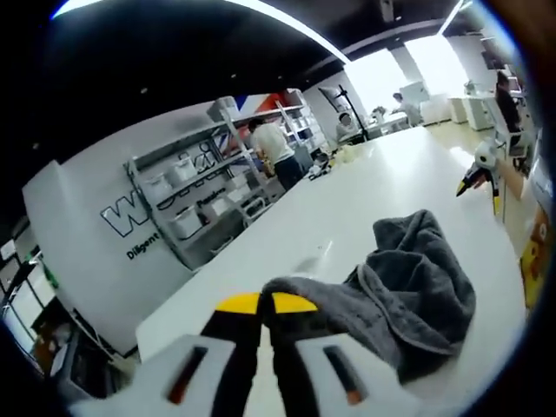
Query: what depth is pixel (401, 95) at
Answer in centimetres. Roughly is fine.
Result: about 331 centimetres
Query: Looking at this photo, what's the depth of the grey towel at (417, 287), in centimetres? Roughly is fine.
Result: about 24 centimetres
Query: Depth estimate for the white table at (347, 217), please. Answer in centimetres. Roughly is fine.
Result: about 65 centimetres
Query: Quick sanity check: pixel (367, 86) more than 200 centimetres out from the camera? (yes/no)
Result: yes
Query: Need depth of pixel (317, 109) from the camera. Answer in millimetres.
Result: about 5153 millimetres
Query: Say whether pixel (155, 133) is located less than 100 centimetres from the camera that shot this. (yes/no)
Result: no
